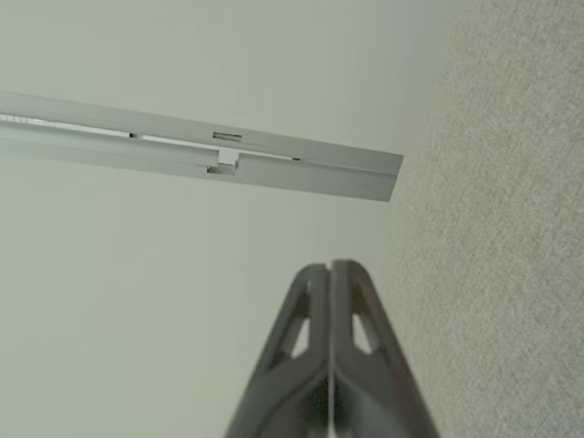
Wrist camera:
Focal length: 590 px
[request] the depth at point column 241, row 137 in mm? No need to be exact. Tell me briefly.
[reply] It's 751 mm away.
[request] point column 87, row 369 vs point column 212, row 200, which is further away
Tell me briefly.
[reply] Point column 87, row 369, I'd say.
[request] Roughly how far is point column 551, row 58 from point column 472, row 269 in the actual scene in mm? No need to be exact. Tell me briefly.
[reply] My estimate is 102 mm.
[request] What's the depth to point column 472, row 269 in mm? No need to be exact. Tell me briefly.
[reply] Roughly 281 mm from the viewpoint.
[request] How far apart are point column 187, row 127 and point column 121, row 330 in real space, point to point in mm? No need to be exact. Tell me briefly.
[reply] Somewhere around 360 mm.
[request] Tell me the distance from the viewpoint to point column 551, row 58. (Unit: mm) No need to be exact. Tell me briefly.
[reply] The camera is 240 mm from point column 551, row 58.
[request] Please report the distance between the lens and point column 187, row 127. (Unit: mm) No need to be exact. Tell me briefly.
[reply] 742 mm or so.
